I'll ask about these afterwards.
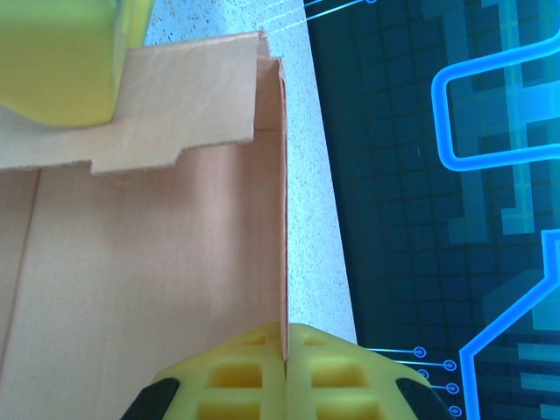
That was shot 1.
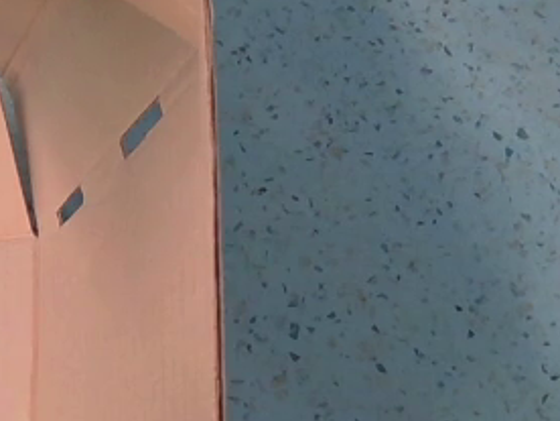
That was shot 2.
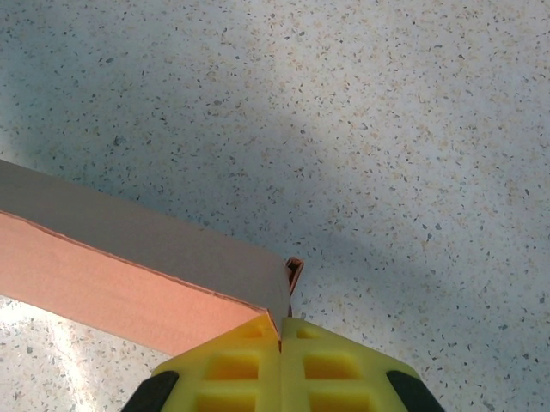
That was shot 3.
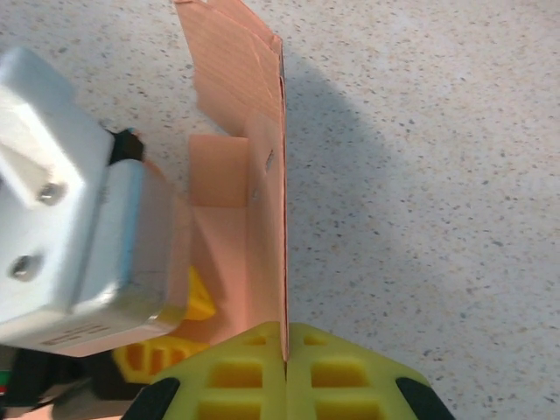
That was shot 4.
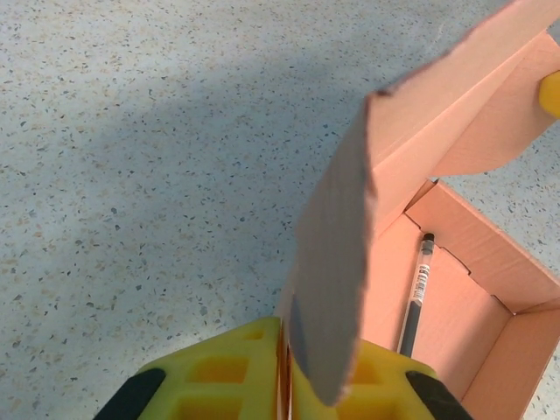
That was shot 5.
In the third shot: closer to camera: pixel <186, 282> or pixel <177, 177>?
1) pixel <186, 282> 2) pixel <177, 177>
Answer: 1
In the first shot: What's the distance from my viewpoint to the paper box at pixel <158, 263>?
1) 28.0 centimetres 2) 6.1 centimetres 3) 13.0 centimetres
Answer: 3
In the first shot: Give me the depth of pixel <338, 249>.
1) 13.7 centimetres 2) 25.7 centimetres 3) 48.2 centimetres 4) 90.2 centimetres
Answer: 3
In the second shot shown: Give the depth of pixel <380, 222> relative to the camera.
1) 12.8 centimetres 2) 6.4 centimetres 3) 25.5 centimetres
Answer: 3
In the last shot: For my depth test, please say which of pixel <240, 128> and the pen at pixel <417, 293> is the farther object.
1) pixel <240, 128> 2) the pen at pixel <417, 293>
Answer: 1
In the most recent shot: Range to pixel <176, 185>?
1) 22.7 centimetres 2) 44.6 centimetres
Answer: 1
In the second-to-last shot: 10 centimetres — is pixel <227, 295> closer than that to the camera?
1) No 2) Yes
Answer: 1
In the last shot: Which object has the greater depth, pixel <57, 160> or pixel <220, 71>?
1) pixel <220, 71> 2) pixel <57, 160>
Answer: 1
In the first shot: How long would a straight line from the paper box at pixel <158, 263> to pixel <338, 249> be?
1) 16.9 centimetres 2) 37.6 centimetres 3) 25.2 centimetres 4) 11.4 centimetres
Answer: 2
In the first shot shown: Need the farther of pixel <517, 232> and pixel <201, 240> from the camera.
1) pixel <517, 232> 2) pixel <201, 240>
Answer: 1
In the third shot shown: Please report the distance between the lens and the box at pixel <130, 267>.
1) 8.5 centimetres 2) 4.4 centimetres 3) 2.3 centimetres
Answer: 1
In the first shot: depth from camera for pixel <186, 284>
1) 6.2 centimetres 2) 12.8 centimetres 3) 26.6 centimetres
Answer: 2
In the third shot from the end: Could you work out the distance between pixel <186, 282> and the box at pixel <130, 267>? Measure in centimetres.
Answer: 1.5 centimetres.
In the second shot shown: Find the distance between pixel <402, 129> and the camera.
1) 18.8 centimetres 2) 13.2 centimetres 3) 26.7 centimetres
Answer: 3
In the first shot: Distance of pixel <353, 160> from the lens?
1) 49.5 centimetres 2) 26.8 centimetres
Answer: 1
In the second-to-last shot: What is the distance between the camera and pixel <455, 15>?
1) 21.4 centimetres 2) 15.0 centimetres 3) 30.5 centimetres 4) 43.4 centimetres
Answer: 3
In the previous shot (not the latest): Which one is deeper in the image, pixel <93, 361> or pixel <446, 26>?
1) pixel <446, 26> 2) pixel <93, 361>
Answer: 1
